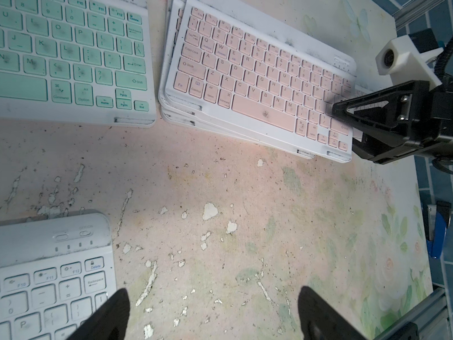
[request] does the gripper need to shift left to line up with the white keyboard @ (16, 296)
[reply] Yep.
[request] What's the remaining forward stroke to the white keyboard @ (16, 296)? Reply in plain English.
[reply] Something like 2.8cm.
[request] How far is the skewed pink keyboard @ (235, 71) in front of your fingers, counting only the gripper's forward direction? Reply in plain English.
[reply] Estimated 18.6cm.
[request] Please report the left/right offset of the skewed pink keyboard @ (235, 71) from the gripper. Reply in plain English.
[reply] Around 2.3cm right.
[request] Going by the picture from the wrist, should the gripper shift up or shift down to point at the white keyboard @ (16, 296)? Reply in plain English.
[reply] Down from the camera's view.
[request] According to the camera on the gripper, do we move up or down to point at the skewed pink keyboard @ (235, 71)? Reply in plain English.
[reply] Direction: up.
